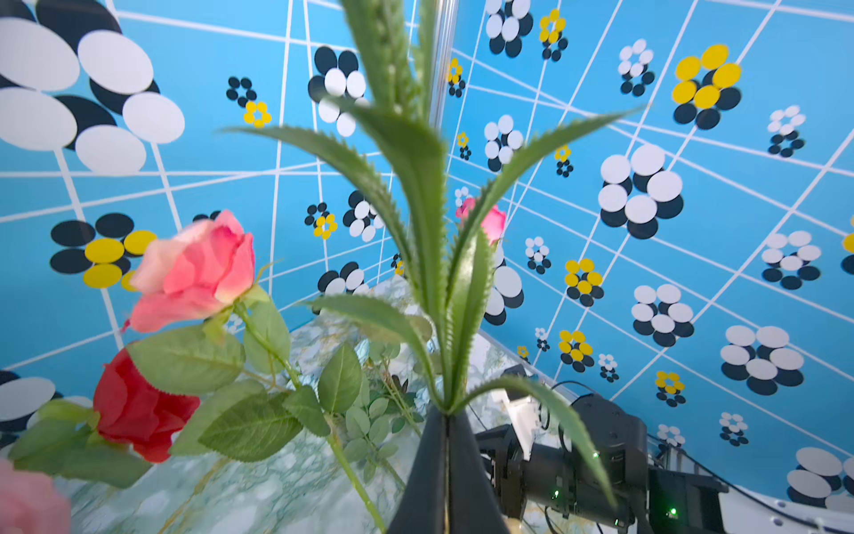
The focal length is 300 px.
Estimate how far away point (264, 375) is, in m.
0.216
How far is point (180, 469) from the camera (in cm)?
44.5
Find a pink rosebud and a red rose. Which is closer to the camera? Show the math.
Pink rosebud: at (194, 275), depth ≈ 17.5 cm
Red rose: at (143, 414), depth ≈ 21.2 cm
Comparison: 17.5 < 21.2
Closer to the camera: pink rosebud
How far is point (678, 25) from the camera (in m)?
0.427
